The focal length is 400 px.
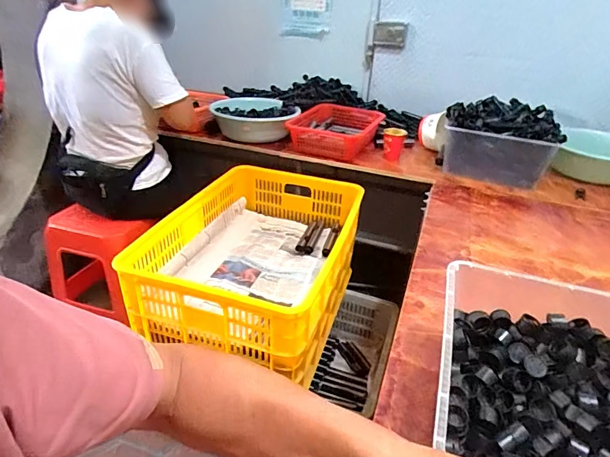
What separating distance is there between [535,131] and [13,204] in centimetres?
170.4

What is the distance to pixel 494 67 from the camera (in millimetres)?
1567

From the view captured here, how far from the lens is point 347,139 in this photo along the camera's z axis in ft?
3.836

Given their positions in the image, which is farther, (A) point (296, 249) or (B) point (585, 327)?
(A) point (296, 249)

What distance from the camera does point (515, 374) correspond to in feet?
1.580

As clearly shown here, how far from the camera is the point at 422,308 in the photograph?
26.06 inches

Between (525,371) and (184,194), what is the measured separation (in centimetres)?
104.4

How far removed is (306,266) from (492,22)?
120.5cm

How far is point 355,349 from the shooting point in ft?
4.234

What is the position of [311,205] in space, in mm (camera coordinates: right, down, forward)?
(21, -72, 1271)

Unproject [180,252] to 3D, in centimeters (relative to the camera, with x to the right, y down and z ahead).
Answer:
(-31.4, 6.1, 100.7)

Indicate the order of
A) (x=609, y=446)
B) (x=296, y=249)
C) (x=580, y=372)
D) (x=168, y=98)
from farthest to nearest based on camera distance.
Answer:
1. (x=296, y=249)
2. (x=168, y=98)
3. (x=580, y=372)
4. (x=609, y=446)

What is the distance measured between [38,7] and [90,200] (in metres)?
0.826

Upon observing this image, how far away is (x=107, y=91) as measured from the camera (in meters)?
1.060

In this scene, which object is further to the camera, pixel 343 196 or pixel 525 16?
pixel 525 16

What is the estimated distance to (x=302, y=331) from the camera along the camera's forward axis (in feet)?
2.515

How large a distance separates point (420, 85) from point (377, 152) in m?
0.547

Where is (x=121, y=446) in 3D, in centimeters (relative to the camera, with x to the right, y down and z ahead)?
(-49.7, 59.3, 108.4)

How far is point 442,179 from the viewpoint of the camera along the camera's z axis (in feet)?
3.652

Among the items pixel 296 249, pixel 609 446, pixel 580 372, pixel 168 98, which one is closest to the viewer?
pixel 609 446

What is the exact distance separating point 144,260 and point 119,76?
0.505m

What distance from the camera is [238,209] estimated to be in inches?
49.80

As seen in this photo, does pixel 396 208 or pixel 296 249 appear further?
pixel 396 208
